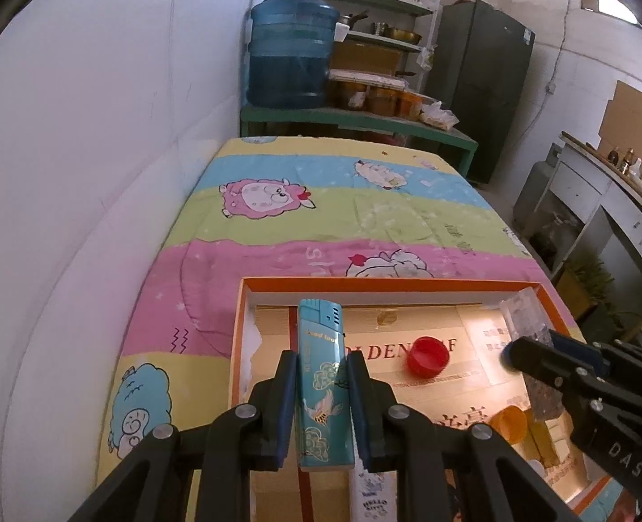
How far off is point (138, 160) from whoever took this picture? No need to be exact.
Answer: Approximately 0.21 m.
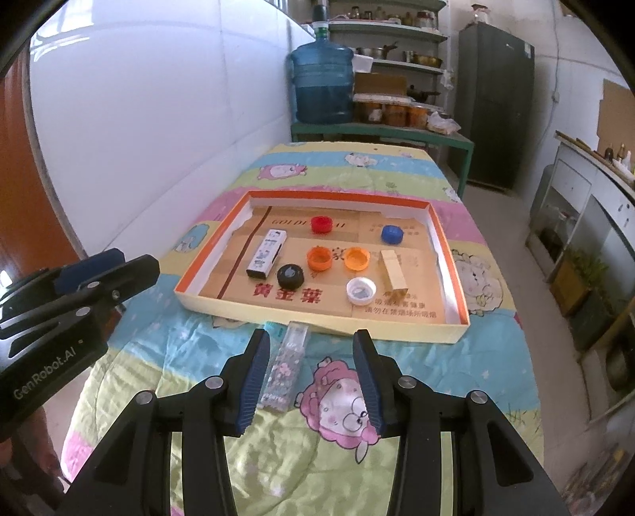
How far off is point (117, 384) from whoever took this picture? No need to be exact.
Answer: Approximately 0.18 m.
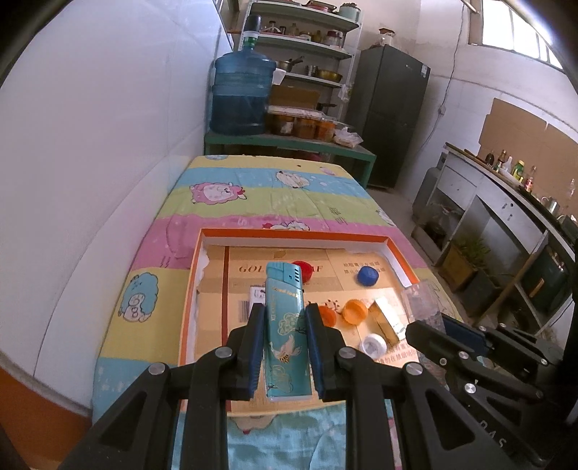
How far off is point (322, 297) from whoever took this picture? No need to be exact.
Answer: Approximately 0.27 m.
